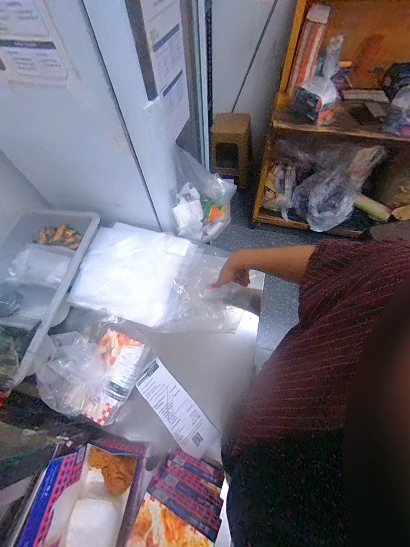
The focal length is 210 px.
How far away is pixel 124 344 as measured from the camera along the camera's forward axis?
51.8 centimetres

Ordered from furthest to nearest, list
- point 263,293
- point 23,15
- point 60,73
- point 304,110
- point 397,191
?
point 397,191, point 304,110, point 263,293, point 60,73, point 23,15

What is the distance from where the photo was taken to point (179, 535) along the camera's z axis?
28.8cm

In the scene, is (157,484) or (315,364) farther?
(315,364)

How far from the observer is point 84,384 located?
427 mm

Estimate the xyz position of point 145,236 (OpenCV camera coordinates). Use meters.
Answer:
(-0.193, -0.119, 0.677)

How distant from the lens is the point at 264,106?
142.8 centimetres

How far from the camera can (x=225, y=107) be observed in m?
1.477

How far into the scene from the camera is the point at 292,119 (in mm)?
1140

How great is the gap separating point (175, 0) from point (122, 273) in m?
0.662

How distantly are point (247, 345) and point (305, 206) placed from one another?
1353 millimetres

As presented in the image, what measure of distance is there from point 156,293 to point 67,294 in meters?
0.249

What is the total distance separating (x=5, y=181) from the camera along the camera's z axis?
63.4 cm

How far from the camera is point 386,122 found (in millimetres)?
985

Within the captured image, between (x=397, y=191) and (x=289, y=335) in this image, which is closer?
(x=289, y=335)

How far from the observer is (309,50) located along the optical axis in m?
0.994

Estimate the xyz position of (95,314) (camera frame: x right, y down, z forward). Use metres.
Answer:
(-0.311, 0.116, 0.601)

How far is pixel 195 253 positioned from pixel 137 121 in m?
0.377

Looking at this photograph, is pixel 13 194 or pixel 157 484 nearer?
pixel 157 484

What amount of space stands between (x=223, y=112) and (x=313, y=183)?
831 millimetres

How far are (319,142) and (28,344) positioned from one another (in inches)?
68.32

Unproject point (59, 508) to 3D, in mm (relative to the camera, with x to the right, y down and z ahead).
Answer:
(-266, 430, 397)

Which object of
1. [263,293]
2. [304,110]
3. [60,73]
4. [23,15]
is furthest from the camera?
[304,110]
